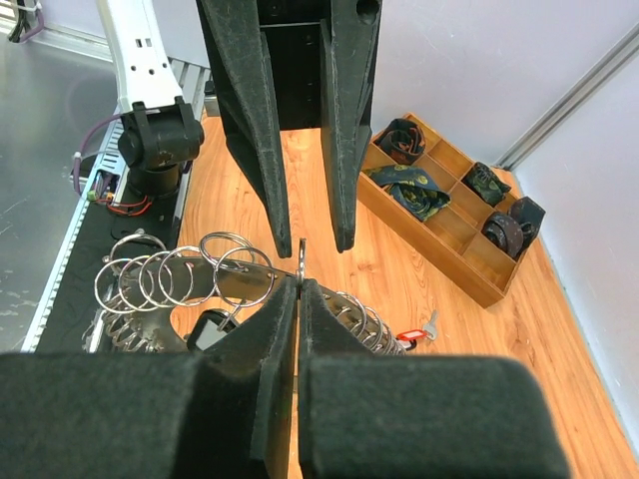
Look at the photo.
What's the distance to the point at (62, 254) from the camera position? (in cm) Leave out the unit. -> 46.1
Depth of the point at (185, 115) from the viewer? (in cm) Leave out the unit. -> 45.2
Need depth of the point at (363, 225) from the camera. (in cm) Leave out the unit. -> 66.2
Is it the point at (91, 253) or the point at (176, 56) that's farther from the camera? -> point at (176, 56)
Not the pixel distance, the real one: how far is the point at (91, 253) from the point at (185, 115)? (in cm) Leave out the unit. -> 20.5
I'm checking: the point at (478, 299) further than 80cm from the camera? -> No
